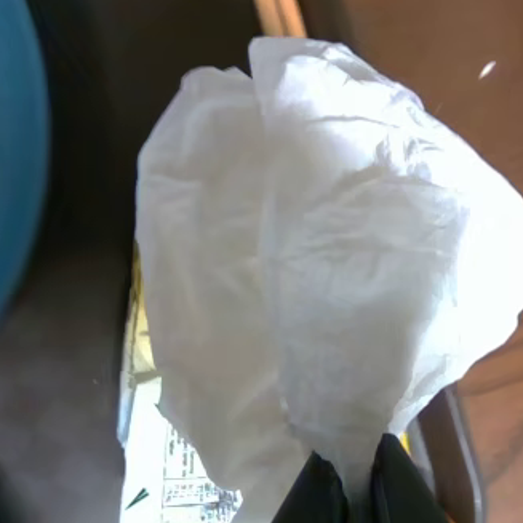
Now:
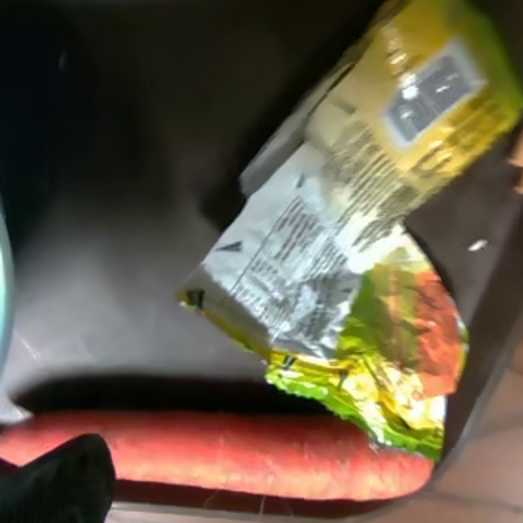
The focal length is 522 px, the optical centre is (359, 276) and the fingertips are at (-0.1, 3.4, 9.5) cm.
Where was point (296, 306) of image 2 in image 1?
[231, 495]
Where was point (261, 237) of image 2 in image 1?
[159, 472]
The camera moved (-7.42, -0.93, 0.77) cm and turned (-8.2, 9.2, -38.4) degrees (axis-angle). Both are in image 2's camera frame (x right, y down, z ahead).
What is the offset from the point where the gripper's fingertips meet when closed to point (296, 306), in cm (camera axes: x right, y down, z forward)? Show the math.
In image 1: (231, 495)
Lens distortion: small
With the camera's turn undone = (231, 495) rotated by (8.2, -9.2, 38.4) degrees = (59, 272)
Disparity in x = 59 - 296 = -237 px
Pixels from centre = 59 - 359 = -300 px
Depth = (focal length · move right - pixels from centre · move ahead) / disparity = (522 · (-7.42) - (-300) · 0.77) / (-237) = (-3873.24 - (-231)) / (-237) = -3642.24 / (-237) = 15.4 cm
Right of the camera = (x - centre x) · depth / focal length = (296 - 359) · 15.4 / 522 = -1.9 cm
Down from the camera = (y - centre y) · depth / focal length = (306 - 276) · 15.4 / 522 = 0.9 cm
Offset = (right, down, depth) - fingertips = (-1.9, 0.9, 15.4) - (-0.1, 3.4, 9.5) = (-1.8, -2.5, 5.9) cm
Between the fingers? no
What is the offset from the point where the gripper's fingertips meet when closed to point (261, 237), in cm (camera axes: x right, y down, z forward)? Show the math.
In image 1: (159, 472)
Lens distortion: small
With the camera's turn undone = (159, 472) rotated by (8.2, -9.2, 38.4) degrees = (5, 207)
Disparity in x = 5 - 261 = -256 px
Pixels from centre = 5 - 359 = -354 px
Depth = (focal length · move right - pixels from centre · move ahead) / disparity = (522 · (-7.42) - (-354) · 0.77) / (-256) = (-3873.24 - (-272.58)) / (-256) = -3600.66 / (-256) = 14.1 cm
Right of the camera = (x - centre x) · depth / focal length = (261 - 359) · 14.1 / 522 = -2.6 cm
Down from the camera = (y - centre y) · depth / focal length = (237 - 276) · 14.1 / 522 = -1.1 cm
Offset = (right, down, depth) - fingertips = (-2.6, -1.1, 14.1) - (-0.1, 3.4, 9.5) = (-2.5, -4.5, 4.6) cm
Between the fingers? no
